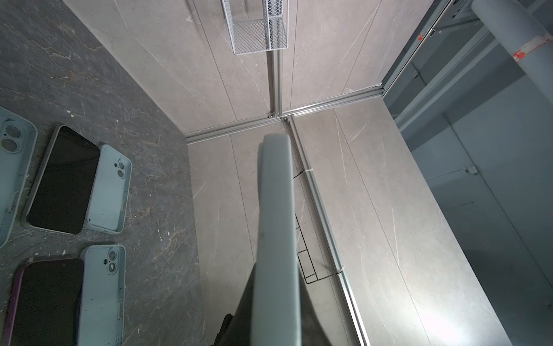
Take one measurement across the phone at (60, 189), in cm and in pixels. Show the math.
Actual size ≈ 14.4 cm
Opposite edges: (49, 230), (77, 133)
Size in pixels = √((77 - 49)² + (230 - 133)²) = 101 px
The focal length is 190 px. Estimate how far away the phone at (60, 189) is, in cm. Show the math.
Depth = focal length × actual size / size in pixels = 190 × 14.4 / 101 = 27.1 cm
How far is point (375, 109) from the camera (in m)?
0.93
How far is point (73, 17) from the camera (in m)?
0.37
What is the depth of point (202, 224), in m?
0.77
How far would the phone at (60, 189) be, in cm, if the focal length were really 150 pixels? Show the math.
Depth = focal length × actual size / size in pixels = 150 × 14.4 / 101 = 21.4 cm
